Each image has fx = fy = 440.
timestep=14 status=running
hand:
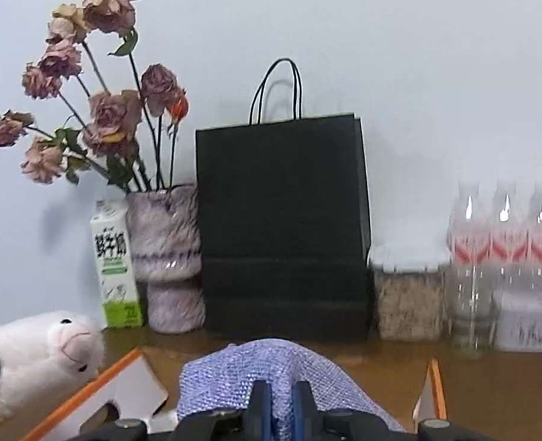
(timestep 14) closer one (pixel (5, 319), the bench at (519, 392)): the bench at (519, 392)
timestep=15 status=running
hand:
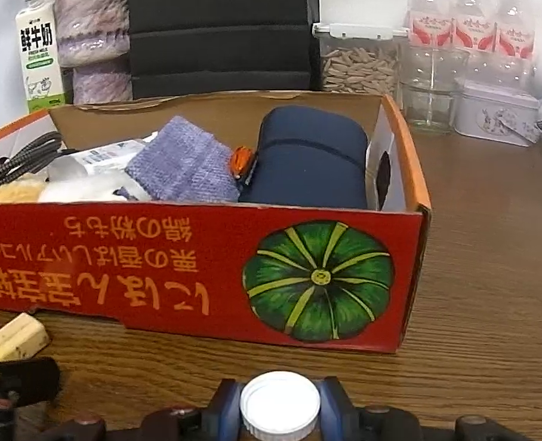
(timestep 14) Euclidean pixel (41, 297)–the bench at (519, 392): 1.005 meters
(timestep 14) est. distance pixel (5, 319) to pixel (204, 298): 0.713 meters
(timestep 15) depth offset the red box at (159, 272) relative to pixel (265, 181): -0.051 meters
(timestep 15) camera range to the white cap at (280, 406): 0.124 meters
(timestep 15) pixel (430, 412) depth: 0.157 meters
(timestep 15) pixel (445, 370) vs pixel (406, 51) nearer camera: pixel (445, 370)
